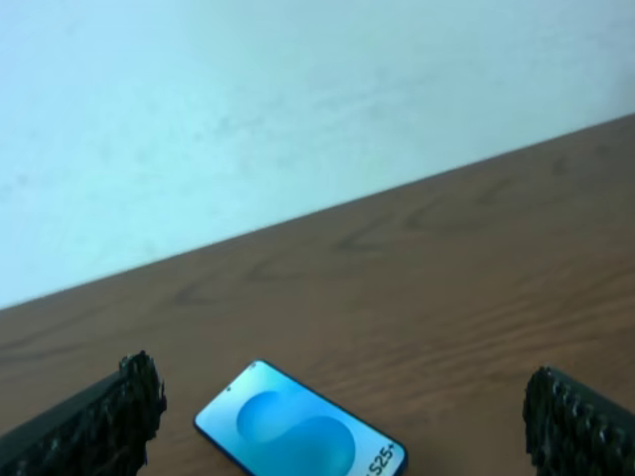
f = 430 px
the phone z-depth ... 317 mm
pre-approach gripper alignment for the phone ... Left by 43 mm, then down by 196 mm
